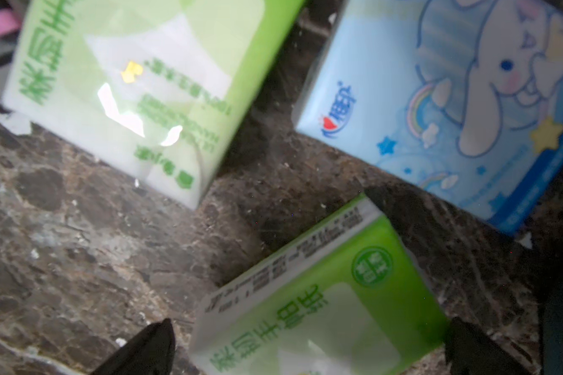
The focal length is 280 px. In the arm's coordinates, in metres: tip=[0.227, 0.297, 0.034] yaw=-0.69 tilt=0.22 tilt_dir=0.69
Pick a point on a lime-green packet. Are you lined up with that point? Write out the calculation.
Lime-green packet: at (331, 315)
Going straight down, the gripper lands at: (308, 333)
Gap right in the image ≈ 0.006 m
Gap up in the image ≈ 0.013 m
Image right, in the arm's axes = (cos(yaw), sin(yaw)) = (cos(-0.69), sin(-0.69)) = (0.771, -0.637)
Image up, in the arm's axes = (-sin(yaw), cos(yaw)) = (0.637, 0.771)
Move = gap right × image right + gap up × image up = 0.006 × (0.771, -0.637) + 0.013 × (0.637, 0.771) = (0.013, 0.006) m
Goal = tip + move = (0.227, 0.297) + (0.013, 0.006) = (0.240, 0.303) m
Distance to move = √(0.013² + 0.006²) = 0.014 m
Lined up (within 0.02 m)? 0.014 < 0.02, so yes
